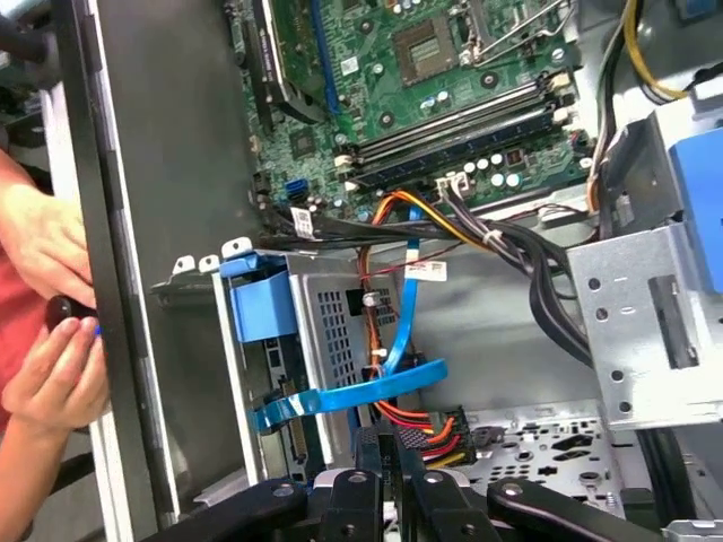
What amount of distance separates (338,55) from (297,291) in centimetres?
22.6

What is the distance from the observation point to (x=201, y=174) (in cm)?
31.0

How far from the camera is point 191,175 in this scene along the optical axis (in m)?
0.298

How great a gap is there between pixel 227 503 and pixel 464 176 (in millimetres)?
240

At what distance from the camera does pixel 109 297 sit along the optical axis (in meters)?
0.224

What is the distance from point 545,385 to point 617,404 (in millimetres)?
169

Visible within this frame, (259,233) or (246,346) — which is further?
(259,233)

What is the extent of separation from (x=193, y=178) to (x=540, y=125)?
22.4cm

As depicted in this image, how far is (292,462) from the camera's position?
0.205 m

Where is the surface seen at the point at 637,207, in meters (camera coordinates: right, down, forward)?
(0.127, -0.032, 0.203)

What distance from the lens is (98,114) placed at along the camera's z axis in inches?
9.17

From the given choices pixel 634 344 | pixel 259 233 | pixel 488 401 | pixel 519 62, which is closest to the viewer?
pixel 634 344

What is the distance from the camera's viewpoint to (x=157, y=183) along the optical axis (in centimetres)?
26.0

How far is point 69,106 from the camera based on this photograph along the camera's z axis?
23.6 centimetres

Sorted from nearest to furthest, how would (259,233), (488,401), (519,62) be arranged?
1. (519,62)
2. (488,401)
3. (259,233)

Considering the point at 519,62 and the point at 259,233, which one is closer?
the point at 519,62

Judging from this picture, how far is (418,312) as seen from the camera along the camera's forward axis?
340 mm

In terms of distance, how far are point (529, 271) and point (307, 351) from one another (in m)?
0.119

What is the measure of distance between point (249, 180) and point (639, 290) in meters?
0.300

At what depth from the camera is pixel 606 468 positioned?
210mm

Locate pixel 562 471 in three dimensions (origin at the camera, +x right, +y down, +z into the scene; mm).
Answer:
(99, 95, 217)

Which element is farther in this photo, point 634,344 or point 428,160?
point 428,160

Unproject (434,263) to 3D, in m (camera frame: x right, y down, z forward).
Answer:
(0.046, -0.008, 0.276)
